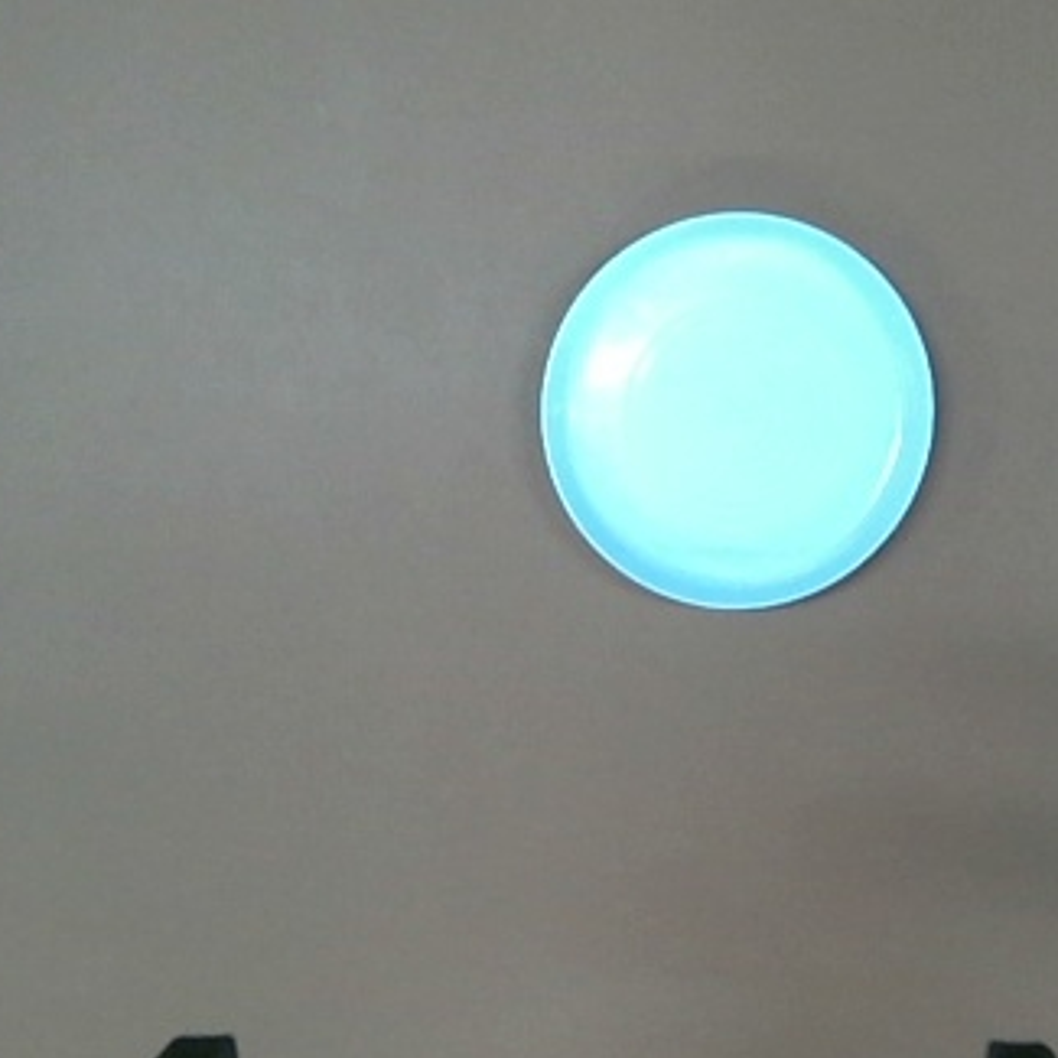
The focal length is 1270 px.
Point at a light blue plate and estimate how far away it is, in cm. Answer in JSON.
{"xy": [740, 379], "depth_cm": 60.5}
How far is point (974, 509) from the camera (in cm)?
61.6
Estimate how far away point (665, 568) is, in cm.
61.8
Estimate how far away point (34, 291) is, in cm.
62.6
